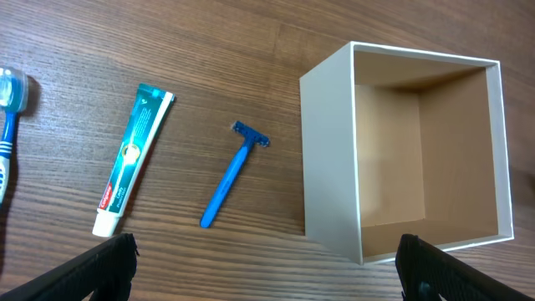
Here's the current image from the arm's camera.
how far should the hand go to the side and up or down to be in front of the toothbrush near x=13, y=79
Left: 205 millimeters, then up: 29 millimeters.

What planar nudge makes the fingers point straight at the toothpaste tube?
Left: 108 millimeters, then up: 2 millimeters.

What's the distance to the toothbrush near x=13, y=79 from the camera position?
Approximately 217 millimeters.

